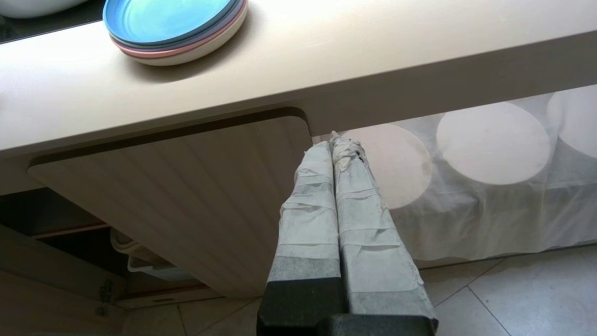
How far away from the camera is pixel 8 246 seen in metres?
0.817

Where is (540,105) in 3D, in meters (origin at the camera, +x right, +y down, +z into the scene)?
(0.608, -0.156, 0.794)

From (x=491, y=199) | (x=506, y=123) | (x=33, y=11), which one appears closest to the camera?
(x=33, y=11)

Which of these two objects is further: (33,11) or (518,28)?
(33,11)

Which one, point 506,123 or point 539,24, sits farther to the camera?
point 506,123

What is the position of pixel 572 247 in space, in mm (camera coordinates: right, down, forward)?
(912, 264, 1044)

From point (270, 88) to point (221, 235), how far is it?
402 mm

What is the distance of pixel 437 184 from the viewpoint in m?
0.738

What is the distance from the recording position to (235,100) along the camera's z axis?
0.385m

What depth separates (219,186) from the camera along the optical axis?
1.738 ft

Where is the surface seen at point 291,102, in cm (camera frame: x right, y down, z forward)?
(-0.9, -8.1, 40.3)

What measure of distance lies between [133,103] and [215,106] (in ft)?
0.391

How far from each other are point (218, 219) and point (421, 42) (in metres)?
0.460

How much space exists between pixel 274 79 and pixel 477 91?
26.1 cm

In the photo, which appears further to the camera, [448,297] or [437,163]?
[448,297]

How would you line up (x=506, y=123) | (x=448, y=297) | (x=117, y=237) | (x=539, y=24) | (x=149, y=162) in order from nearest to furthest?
(x=539, y=24) < (x=149, y=162) < (x=506, y=123) < (x=117, y=237) < (x=448, y=297)

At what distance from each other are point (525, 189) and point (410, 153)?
263mm

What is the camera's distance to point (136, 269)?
0.995 m

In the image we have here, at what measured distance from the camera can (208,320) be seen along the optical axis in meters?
1.135

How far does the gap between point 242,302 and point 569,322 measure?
3.341ft

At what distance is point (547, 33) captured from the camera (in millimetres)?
353

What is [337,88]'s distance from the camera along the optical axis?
37.7 centimetres

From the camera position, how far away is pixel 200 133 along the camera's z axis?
1.374ft
